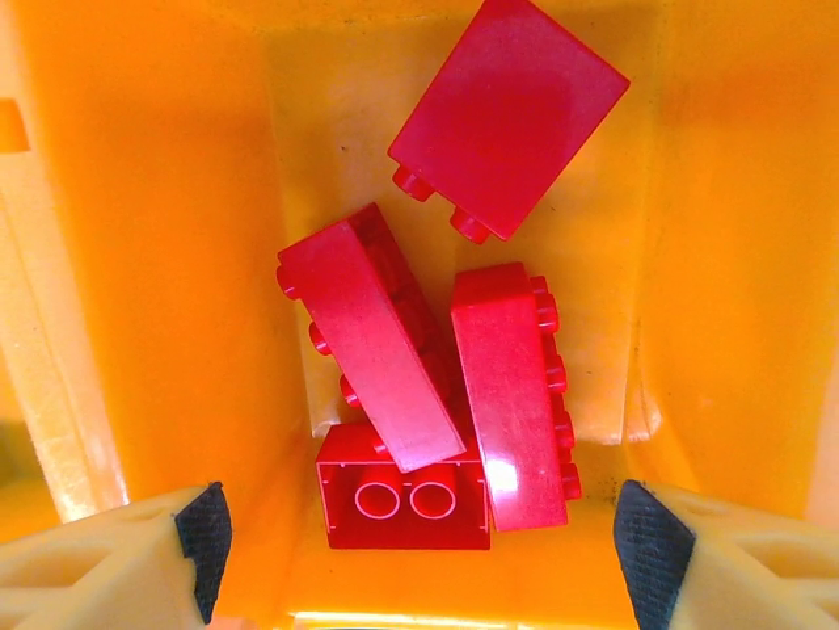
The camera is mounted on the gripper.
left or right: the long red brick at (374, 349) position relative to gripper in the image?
left
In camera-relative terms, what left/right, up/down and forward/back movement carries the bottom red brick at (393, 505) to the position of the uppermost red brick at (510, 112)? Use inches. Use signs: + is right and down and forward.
[1.0, -3.7, -1.8]
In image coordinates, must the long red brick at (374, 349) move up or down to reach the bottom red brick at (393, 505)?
down
